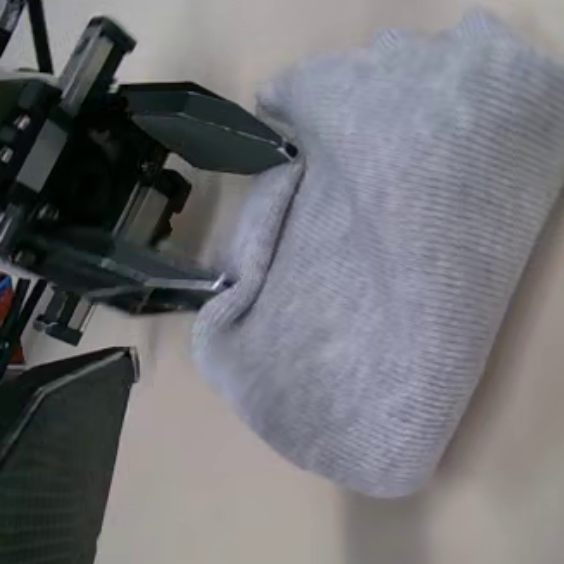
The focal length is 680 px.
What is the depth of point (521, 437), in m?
0.127
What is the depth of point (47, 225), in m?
0.209
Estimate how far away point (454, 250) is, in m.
0.127
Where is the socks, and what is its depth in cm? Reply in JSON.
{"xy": [402, 249], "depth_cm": 13.0}
